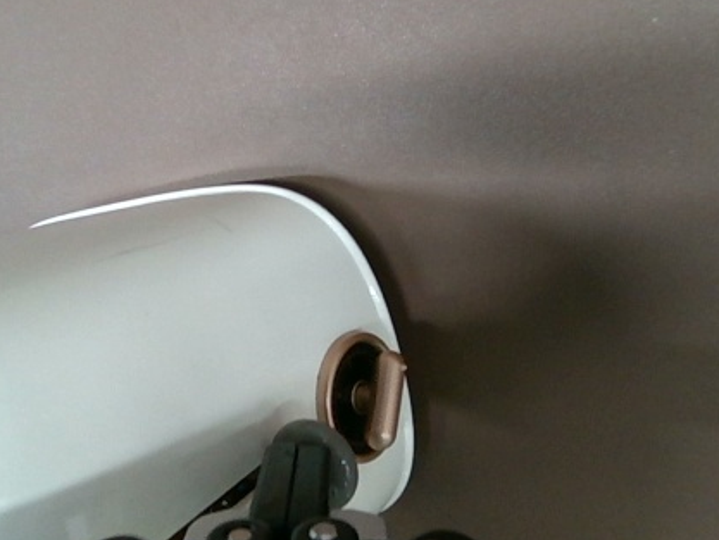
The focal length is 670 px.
Distance between point <204, 487> and the toaster button at <359, 392> please
1. 3.3 cm 2. 1.8 cm 3. 6.1 cm
Answer:
3
Is it the case that the toaster button at <359, 392> lies farther from the camera than point <204, 487>?
1. Yes 2. No
Answer:
1
What is the depth value of point <135, 356>?
1. 4.6 cm 2. 27.7 cm 3. 15.2 cm 4. 8.4 cm
Answer:
3
Compare the depth of point <264, 30> and point <680, 247>; which is closer to the camera?
1. point <264, 30> 2. point <680, 247>
Answer:
2
Between point <135, 356> and point <264, 30>, what's the distance?
1. 7.5 cm 2. 13.2 cm
Answer:
2
I'd like to know which is nearer the camera: point <425, 232> or point <31, 180>.
1. point <31, 180> 2. point <425, 232>
Answer:
2
Kindly provide the distance between point <31, 180> and point <425, 232>.
1. 42.4 cm 2. 80.3 cm 3. 11.8 cm 4. 22.4 cm
Answer:
4
what depth is point <497, 192> at
1. 9.9 cm 2. 41.9 cm 3. 20.4 cm 4. 4.8 cm
Answer:
3
